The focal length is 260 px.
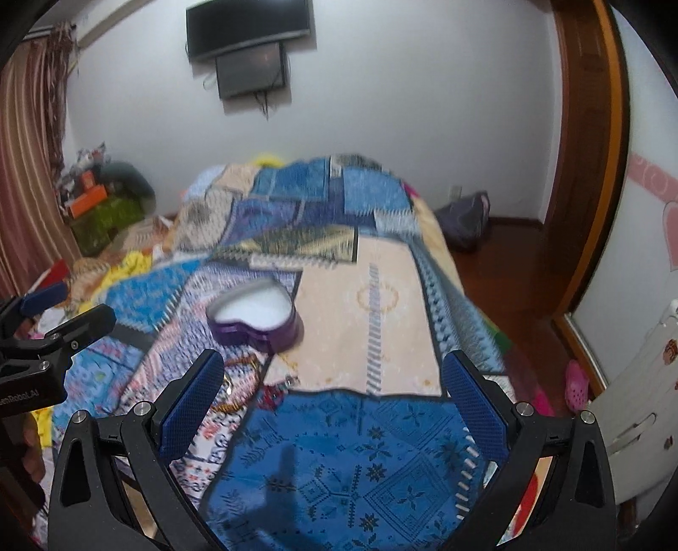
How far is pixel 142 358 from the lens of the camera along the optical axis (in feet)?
0.815

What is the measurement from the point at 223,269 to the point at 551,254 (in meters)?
2.025

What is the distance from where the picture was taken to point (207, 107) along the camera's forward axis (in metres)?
1.223

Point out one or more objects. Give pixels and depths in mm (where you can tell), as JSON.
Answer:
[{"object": "bed", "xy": [382, 305], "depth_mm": 315}, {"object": "white cabinet", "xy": [635, 407]}, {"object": "wooden floor", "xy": [508, 271], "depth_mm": 1311}]

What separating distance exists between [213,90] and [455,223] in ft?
5.407

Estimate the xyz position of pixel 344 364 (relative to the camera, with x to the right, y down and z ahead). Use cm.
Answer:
(1.4, 8.2, 24.7)

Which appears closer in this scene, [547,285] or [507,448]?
[507,448]

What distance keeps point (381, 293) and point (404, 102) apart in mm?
1431

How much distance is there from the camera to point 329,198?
2.521 ft

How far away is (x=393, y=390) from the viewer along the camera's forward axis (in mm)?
212

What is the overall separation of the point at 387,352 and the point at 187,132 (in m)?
1.761

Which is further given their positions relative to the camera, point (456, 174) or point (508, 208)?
point (508, 208)

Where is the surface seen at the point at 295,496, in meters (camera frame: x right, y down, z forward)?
(-0.021, 0.131, 0.117)

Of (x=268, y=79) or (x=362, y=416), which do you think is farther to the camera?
(x=268, y=79)

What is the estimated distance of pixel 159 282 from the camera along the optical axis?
1.238 feet

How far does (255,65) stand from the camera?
1.029 metres

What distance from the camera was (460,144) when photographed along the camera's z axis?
1.362 m

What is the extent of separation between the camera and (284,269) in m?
0.380
